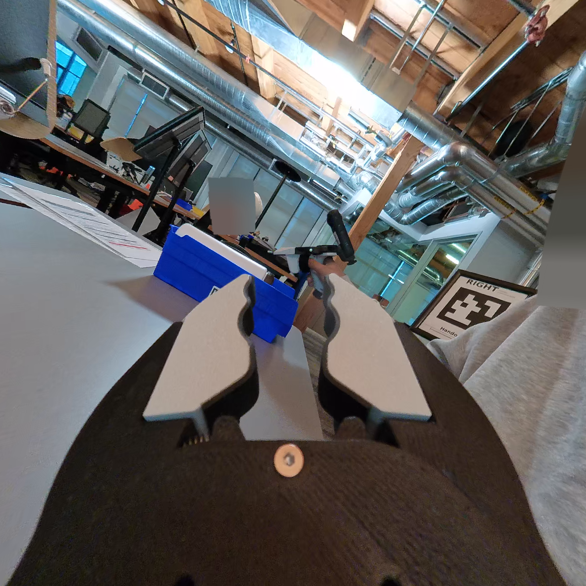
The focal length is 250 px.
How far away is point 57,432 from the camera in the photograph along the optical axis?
0.483ft

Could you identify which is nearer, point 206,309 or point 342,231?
point 206,309

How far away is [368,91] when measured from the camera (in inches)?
90.17

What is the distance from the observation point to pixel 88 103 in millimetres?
2598

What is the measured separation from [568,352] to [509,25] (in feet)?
10.334

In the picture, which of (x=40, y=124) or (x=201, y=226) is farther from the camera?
(x=201, y=226)

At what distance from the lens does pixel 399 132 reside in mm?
2764

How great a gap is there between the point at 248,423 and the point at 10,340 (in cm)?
20.3

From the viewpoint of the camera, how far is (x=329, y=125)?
4.166 m

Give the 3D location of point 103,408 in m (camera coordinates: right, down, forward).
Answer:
(-0.049, 0.030, 0.064)

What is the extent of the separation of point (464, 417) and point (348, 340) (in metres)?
0.036

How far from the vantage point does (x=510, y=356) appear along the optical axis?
26.9 cm

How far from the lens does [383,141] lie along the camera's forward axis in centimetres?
276.3

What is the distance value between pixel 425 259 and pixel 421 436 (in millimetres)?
4392

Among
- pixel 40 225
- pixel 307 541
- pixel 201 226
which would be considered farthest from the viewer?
pixel 201 226

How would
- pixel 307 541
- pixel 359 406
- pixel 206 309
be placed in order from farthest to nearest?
pixel 206 309, pixel 359 406, pixel 307 541

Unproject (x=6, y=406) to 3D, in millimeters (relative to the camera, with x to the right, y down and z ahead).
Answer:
(-169, 67, 145)

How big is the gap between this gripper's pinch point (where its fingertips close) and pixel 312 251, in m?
0.409

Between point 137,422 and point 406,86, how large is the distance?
3.141m

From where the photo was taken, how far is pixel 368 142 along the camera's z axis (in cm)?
376.3

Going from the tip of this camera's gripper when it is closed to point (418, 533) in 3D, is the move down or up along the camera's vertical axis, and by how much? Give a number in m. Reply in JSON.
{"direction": "down", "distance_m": 0.049}

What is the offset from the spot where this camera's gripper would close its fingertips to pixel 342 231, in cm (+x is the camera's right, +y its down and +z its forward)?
(11.3, -12.8, 40.7)

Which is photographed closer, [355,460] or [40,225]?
[355,460]

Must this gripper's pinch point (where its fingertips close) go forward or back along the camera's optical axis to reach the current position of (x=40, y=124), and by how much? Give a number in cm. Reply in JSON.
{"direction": "forward", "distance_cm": 14.7}

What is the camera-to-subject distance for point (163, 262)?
468 mm

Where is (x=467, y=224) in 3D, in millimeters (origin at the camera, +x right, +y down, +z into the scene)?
(2357, -923, 3327)

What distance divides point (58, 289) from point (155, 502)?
0.329 meters
